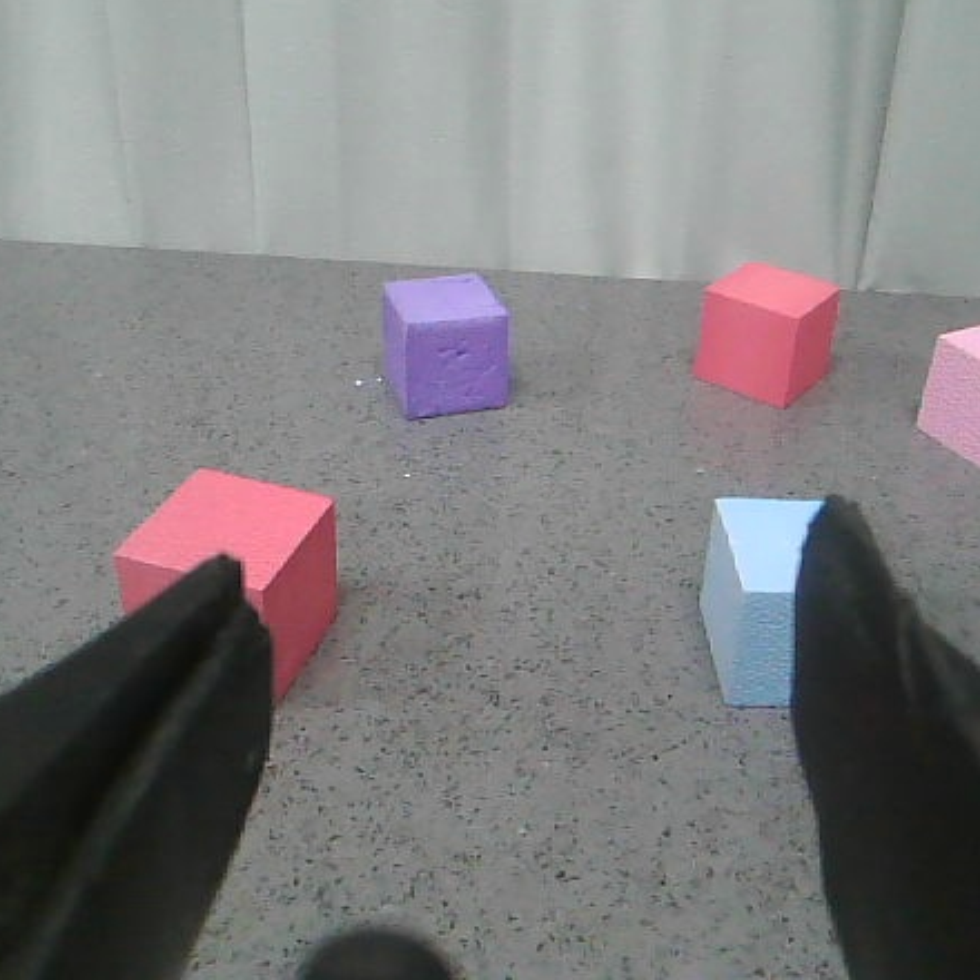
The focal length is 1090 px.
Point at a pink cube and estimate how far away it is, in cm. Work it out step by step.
Location: (279, 528)
Edge pixels: (156, 513), (333, 616)
Apparent span = √((333 − 156)² + (616 − 513)²) = 205 px
Physical span ≈ 8.3 cm
Depth = focal length × physical span / apparent span = 1090 × 8.3 / 205 = 44.1 cm
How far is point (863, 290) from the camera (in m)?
0.810
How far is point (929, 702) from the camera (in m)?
0.086
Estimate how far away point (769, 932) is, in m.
0.352
